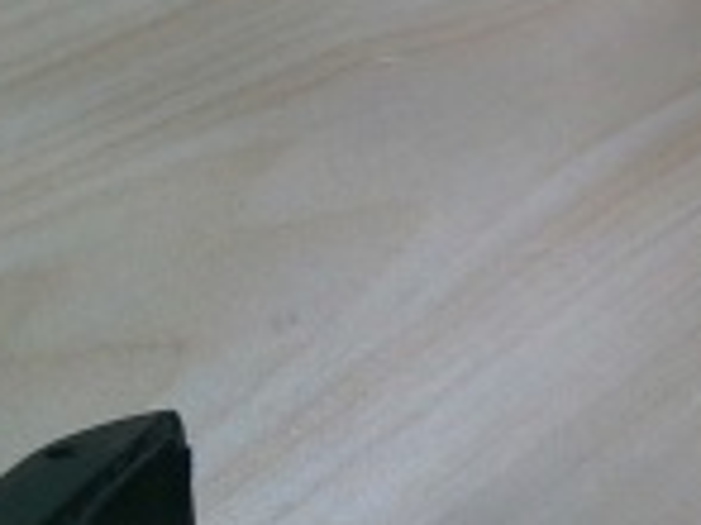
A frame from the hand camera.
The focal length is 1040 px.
| the surface at (112, 374) distance to camera | 15.3 centimeters |
| camera proximity the surface at (650, 431) vs the surface at (107, 45) | the surface at (650, 431) |
| the surface at (441, 517) camera distance | 14.1 centimeters |
| the surface at (107, 45)–the surface at (250, 336) distance | 5.7 centimeters |
| depth reading for the surface at (250, 336) | 15.6 centimeters |
| lens-to-surface at (345, 412) distance | 14.9 centimeters |
